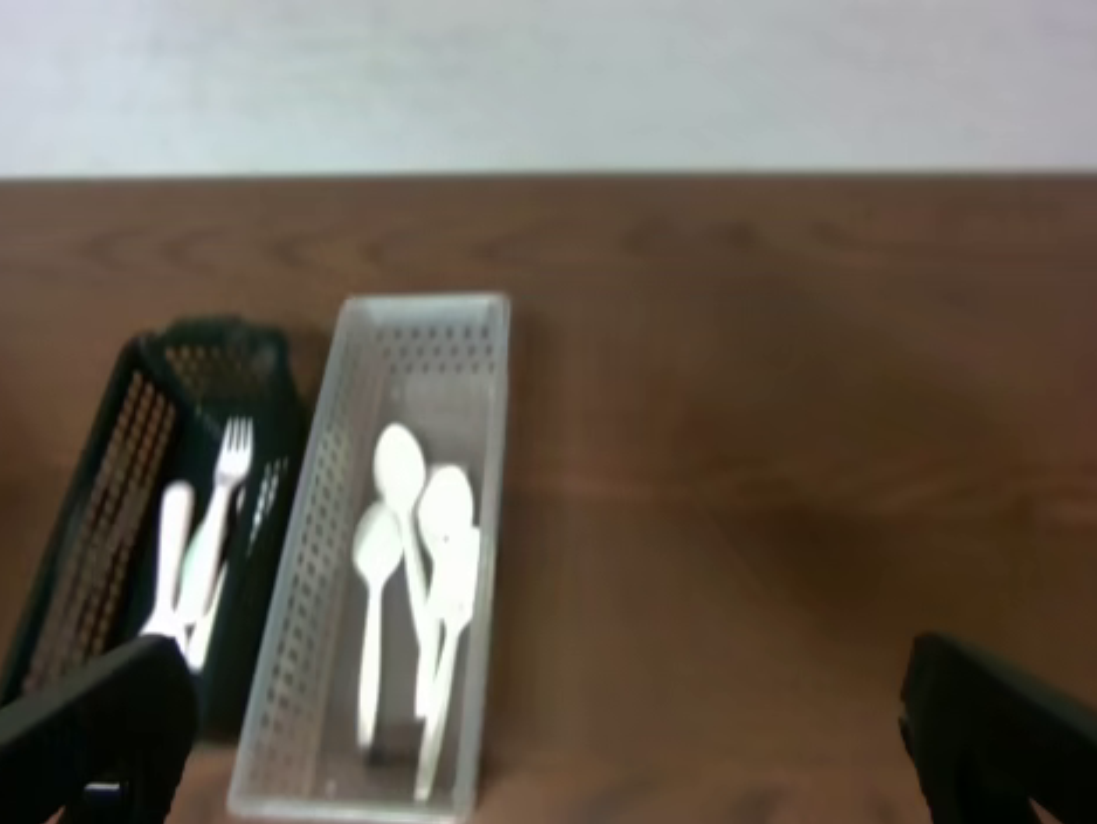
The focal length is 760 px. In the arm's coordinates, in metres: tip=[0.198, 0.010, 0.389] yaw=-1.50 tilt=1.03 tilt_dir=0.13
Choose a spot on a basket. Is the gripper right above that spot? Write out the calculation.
Basket: pixel (319, 584)
Where the gripper would land: below the picture
Error right in the picture ≈ -0.181 m
Error up in the picture ≈ 0.163 m
Picture right, in the arm's axes = (cos(yaw), sin(yaw)) = (cos(-1.50), sin(-1.50)) = (0.071, -0.997)
Picture up, in the arm's axes = (-sin(yaw), cos(yaw)) = (0.997, 0.071)
Move = error right × picture right + error up × picture up = -0.181 × (0.071, -0.997) + 0.163 × (0.997, 0.071) = (0.150, 0.192) m
Target = tip + move = (0.198, 0.010) + (0.150, 0.192) = (0.348, 0.202) m
Distance to move = √(0.150² + 0.192²) = 0.244 m
Lined up (within 0.02 m)? 0.244 ≥ 0.02, so no
